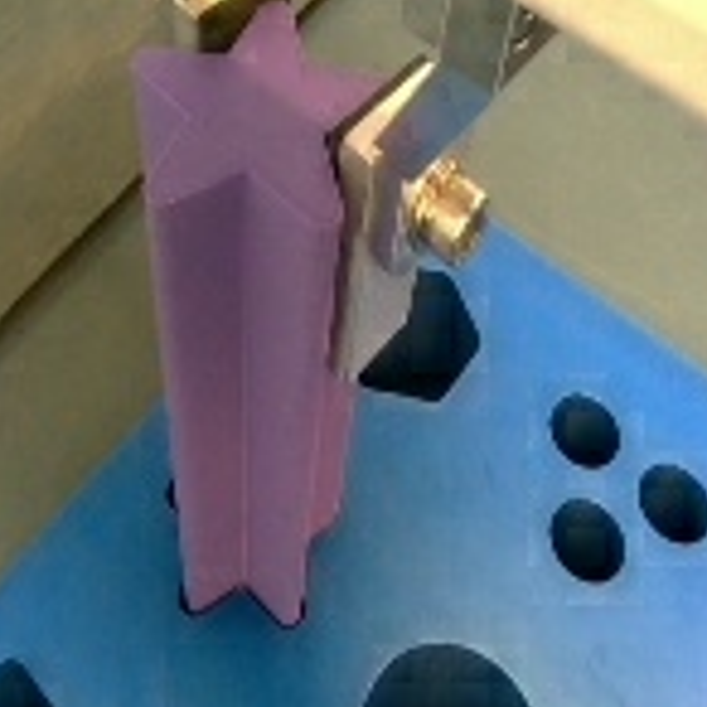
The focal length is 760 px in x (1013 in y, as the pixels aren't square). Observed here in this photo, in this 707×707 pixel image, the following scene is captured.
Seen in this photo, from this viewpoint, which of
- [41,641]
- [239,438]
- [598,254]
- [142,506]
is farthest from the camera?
[598,254]

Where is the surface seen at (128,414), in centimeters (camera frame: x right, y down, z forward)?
(-8.3, 1.7, 27.2)

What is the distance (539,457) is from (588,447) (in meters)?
0.022

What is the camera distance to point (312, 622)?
0.186 m

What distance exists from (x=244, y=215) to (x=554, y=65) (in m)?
0.299

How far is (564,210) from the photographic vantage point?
337 mm

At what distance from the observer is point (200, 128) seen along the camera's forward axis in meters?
0.121

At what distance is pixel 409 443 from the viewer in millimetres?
216

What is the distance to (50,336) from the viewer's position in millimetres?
286

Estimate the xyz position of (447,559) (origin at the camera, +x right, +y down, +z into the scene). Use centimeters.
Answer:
(2.4, 4.0, 19.9)

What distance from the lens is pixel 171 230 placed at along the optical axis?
0.117 meters

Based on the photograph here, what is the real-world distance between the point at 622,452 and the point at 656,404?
17mm

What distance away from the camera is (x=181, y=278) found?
0.122 meters

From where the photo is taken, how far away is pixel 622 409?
0.225 metres

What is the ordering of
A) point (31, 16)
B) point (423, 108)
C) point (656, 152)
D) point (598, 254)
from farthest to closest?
1. point (656, 152)
2. point (598, 254)
3. point (31, 16)
4. point (423, 108)

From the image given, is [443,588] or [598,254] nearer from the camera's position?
[443,588]

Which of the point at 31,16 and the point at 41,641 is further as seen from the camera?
the point at 31,16

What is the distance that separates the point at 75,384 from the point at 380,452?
12.9 centimetres

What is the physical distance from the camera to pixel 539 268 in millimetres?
250

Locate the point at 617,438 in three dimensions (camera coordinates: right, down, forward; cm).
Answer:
(7.2, 1.8, 22.2)

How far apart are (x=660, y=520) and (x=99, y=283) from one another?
21.2 centimetres

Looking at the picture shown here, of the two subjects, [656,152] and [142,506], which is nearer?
[142,506]

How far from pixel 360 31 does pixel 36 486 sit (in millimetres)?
236
